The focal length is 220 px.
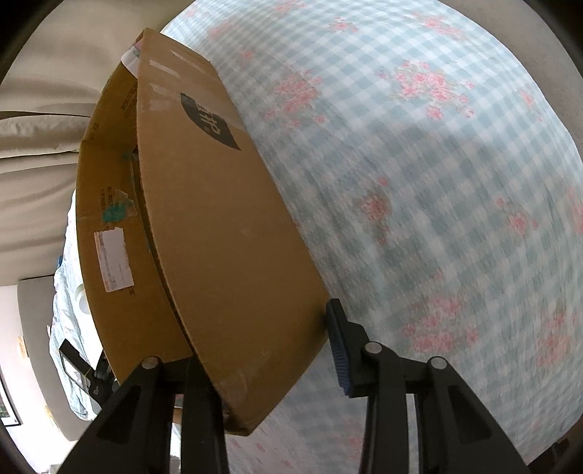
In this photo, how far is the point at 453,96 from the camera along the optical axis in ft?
0.692

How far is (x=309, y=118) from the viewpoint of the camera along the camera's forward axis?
0.314 m

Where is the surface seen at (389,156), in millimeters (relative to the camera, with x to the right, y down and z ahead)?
(129, -122, 267)

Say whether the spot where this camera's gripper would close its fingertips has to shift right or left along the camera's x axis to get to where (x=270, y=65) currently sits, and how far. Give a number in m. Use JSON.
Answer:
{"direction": "left", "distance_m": 0.048}

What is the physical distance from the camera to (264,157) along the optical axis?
36.1cm

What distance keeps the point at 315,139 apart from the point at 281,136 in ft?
0.209

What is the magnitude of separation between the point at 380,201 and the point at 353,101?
0.162 meters

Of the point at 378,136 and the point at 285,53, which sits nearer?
the point at 378,136

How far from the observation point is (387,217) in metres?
0.275

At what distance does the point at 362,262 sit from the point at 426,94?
0.274 metres

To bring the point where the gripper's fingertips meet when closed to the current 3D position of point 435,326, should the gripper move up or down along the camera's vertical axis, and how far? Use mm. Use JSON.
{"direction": "down", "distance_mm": 71}

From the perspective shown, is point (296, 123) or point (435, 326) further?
point (296, 123)

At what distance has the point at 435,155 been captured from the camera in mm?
239

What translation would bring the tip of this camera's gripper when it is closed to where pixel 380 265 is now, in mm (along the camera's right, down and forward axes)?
(114, -12, 154)

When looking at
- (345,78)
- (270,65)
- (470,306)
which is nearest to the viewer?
(470,306)

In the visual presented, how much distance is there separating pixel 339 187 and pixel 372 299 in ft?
0.532

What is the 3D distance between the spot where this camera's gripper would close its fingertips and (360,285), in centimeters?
19.0

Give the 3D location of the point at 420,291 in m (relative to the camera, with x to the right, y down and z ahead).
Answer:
(0.166, 0.059, 0.258)

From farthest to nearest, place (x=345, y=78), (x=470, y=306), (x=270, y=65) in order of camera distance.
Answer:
(x=270, y=65)
(x=345, y=78)
(x=470, y=306)

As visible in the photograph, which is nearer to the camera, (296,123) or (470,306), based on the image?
(470,306)

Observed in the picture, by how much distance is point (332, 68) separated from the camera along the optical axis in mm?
289

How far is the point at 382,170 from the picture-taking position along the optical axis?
0.273 meters

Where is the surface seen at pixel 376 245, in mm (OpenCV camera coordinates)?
(110, -2, 284)

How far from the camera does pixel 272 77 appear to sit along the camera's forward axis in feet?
1.123

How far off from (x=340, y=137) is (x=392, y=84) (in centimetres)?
12.9

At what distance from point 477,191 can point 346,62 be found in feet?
0.958

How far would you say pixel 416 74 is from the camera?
0.759ft
